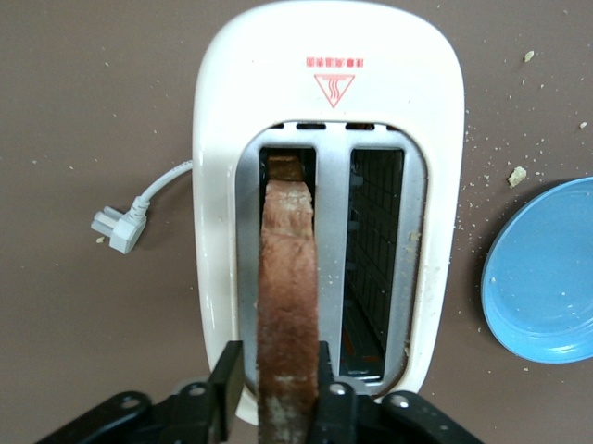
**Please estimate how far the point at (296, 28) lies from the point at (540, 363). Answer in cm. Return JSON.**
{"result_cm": 44.6}

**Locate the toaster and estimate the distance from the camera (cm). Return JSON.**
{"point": [325, 111], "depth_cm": 15.4}

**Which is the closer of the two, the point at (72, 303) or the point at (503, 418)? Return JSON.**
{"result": "point at (72, 303)"}

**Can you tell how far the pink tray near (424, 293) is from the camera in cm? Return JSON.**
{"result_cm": null}

